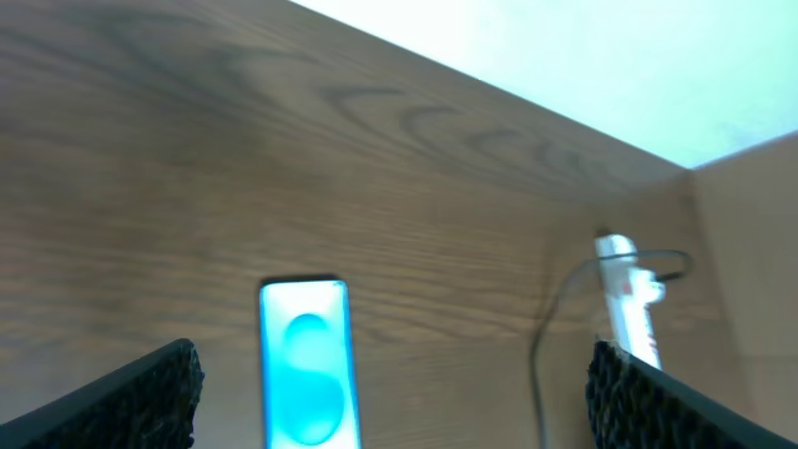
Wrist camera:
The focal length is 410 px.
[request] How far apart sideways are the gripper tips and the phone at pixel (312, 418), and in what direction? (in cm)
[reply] left: 7.0 cm
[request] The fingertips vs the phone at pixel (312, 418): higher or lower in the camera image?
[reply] higher
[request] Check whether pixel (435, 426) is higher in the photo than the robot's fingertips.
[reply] no
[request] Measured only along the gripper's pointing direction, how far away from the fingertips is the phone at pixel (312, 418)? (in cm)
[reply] 14.6 cm
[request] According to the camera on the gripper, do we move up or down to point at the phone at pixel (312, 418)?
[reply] down
